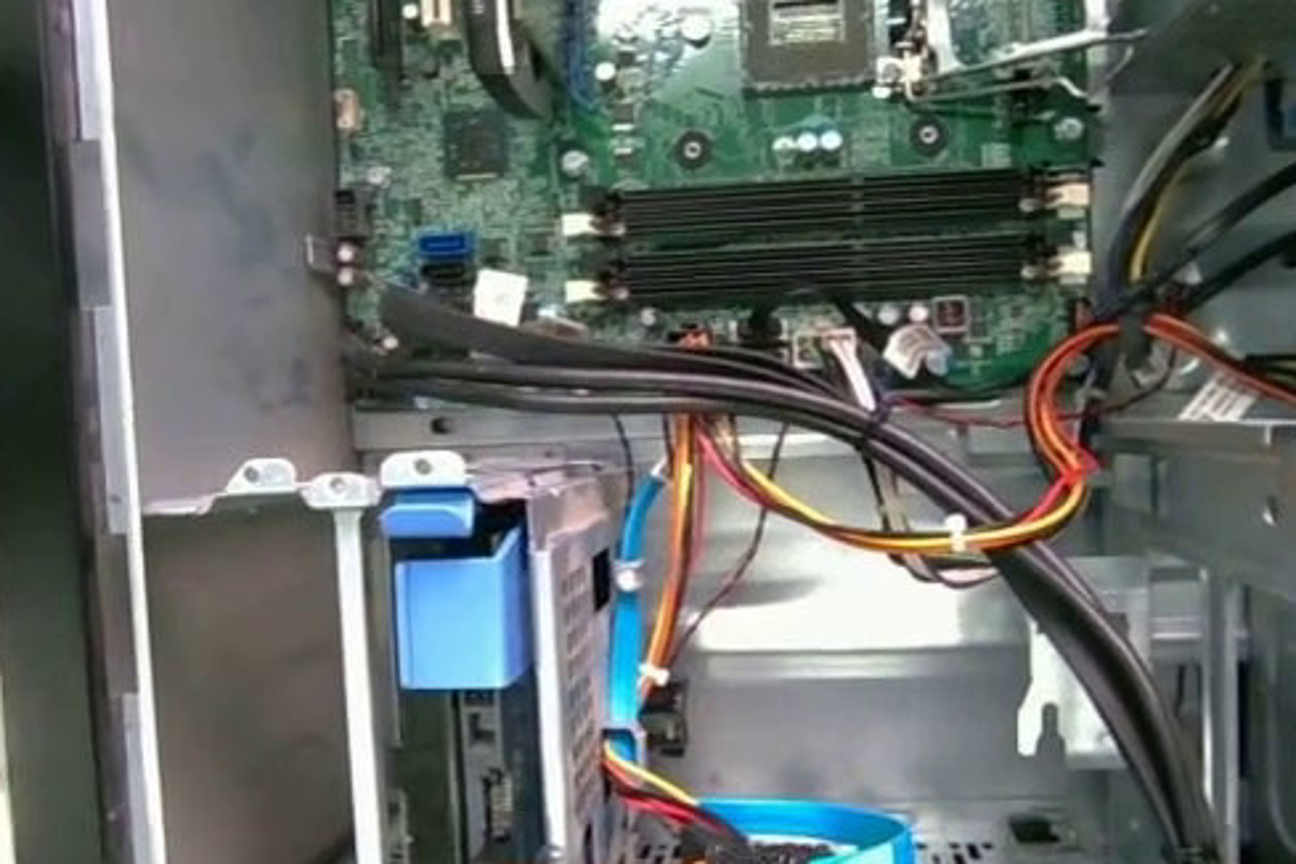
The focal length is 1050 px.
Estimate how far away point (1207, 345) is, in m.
0.285
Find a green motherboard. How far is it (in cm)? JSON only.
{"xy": [698, 157], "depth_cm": 33.8}
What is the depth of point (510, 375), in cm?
27.7
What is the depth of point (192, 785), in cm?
25.5
